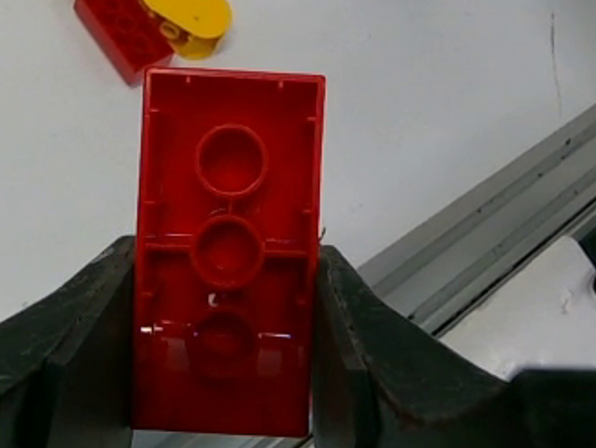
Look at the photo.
Quick sanity check: the surface at <322, 269> more than 3 inches out from the camera?
Answer:
Yes
Give me the range from the camera to the surface at <329, 432>. Report lengths in inches.
Answer:
4
How far are the surface at <564, 231> and the surface at <322, 269> from each other in inches?
Answer:
19
Which has the larger distance to the camera, the surface at <121, 158> or the surface at <543, 335>?
Answer:
surface at <543, 335>
